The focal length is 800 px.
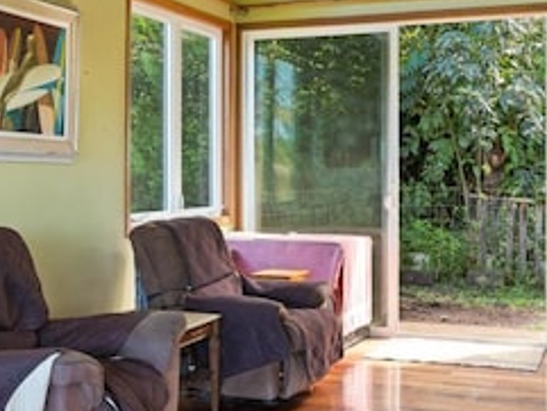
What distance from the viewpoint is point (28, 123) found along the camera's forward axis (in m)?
3.93

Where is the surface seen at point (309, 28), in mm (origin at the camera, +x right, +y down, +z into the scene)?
(275, -1303, 5841)

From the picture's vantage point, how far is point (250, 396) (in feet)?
13.2

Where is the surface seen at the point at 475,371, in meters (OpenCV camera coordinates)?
(1.21, 0.99, 4.69)

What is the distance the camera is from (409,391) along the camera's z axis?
4285mm

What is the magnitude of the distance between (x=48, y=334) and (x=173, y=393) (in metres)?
0.58

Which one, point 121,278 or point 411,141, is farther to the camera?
point 411,141

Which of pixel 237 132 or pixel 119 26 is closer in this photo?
pixel 119 26

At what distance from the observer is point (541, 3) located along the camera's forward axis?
5.20 meters

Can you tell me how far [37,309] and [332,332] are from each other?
1685 mm

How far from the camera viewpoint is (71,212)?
4.28 m

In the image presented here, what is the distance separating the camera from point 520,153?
7.04 m

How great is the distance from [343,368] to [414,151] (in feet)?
9.36

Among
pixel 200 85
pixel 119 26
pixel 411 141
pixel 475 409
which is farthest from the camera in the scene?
pixel 411 141

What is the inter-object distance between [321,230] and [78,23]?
2417mm

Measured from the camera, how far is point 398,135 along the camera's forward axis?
563cm

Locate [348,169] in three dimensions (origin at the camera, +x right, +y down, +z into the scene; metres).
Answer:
(0.55, -0.27, 5.78)

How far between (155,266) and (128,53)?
1.38 m

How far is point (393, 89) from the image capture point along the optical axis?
5.65 meters

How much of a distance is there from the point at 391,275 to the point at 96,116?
7.94 ft

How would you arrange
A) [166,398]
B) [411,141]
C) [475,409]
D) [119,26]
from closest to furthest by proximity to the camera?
[166,398]
[475,409]
[119,26]
[411,141]

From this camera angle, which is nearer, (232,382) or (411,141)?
(232,382)

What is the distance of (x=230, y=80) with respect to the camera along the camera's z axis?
19.5 feet
